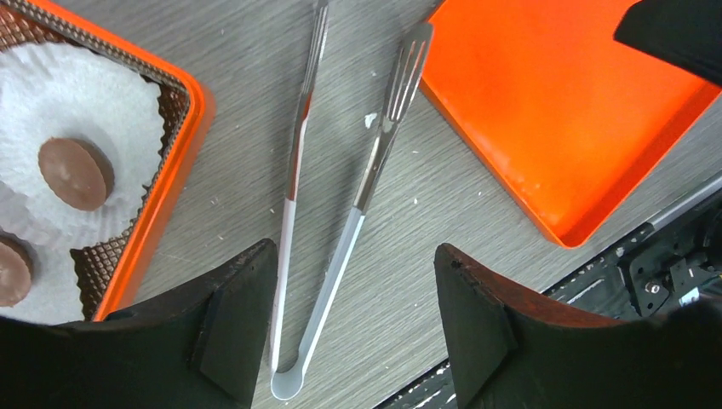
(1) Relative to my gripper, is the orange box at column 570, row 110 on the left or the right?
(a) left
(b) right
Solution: (b)
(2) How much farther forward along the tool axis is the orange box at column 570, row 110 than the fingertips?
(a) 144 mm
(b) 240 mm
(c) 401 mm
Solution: (a)
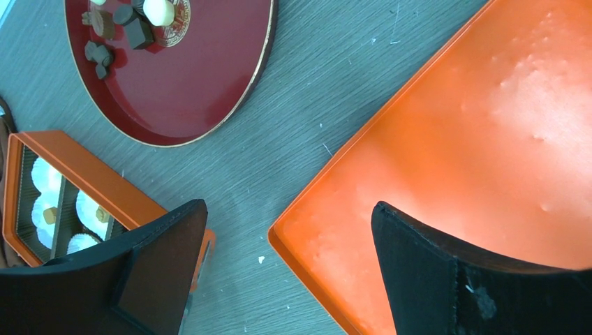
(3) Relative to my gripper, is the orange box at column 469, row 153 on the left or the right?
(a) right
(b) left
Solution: (a)
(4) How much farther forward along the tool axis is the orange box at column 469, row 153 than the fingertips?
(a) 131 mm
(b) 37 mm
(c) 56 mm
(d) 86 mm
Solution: (d)
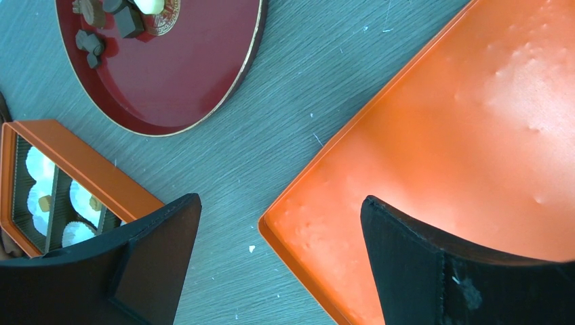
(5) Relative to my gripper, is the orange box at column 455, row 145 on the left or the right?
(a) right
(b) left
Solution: (a)
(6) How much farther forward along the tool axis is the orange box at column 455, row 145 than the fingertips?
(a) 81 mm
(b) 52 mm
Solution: (a)
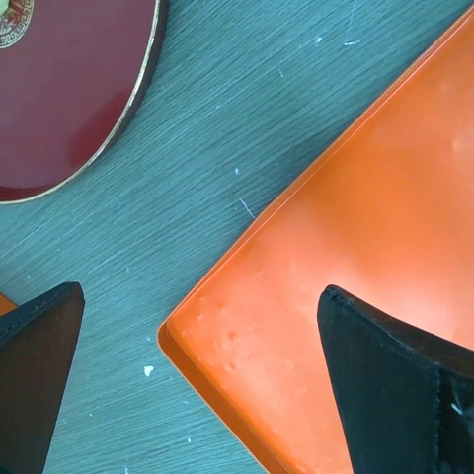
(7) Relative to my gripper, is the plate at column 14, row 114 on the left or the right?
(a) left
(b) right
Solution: (a)
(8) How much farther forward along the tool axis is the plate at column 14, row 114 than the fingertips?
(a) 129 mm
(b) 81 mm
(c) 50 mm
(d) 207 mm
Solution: (d)
